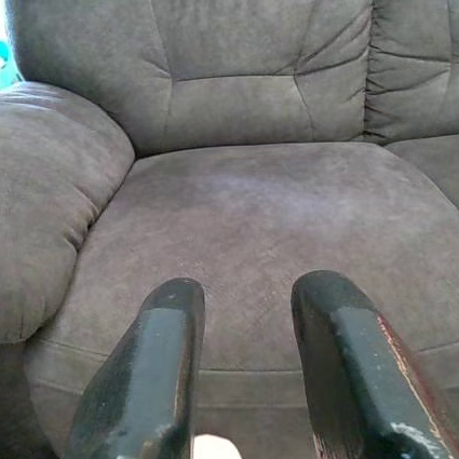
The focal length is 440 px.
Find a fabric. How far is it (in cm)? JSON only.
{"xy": [188, 75], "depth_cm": 77.4}
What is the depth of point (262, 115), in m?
0.786
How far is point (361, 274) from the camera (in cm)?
44.5
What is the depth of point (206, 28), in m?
0.757
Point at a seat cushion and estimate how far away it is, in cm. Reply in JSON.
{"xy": [239, 220], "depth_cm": 51.2}
